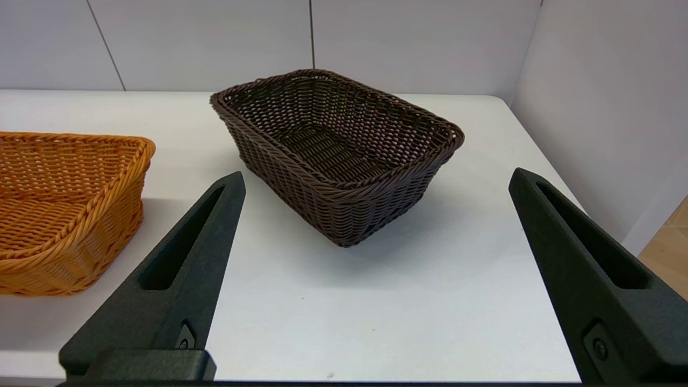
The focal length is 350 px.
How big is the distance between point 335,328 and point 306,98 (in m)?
0.380

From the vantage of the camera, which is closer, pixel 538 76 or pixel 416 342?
pixel 416 342

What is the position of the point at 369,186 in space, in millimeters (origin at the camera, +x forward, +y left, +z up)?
(313, -22, 7)

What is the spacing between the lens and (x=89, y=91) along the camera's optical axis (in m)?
0.742

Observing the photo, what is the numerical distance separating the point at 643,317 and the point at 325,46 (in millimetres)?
673

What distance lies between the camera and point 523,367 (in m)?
0.270

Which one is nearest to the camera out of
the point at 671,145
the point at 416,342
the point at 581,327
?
the point at 581,327

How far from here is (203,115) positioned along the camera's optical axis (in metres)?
0.637

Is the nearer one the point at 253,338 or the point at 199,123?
the point at 253,338

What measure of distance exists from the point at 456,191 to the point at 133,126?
552mm

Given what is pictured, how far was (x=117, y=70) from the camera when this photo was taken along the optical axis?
71.2 centimetres

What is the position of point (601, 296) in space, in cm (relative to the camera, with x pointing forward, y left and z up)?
(7.8, -5.8, -2.3)

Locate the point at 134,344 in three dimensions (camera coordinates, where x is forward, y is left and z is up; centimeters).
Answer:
(6.5, 4.0, -2.8)

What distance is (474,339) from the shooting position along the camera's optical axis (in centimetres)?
29.0

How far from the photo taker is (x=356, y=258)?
36.2 cm

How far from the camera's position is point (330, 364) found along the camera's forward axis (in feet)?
0.907

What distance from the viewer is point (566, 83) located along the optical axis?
529 mm

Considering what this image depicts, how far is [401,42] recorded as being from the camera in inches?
25.50

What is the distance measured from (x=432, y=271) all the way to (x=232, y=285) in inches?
7.78

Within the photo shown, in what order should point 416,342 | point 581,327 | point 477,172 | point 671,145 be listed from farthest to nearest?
point 477,172
point 671,145
point 416,342
point 581,327

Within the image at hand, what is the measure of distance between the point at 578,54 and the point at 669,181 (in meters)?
0.240

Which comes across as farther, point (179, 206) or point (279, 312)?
point (179, 206)

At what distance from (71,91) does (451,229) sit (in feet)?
2.743
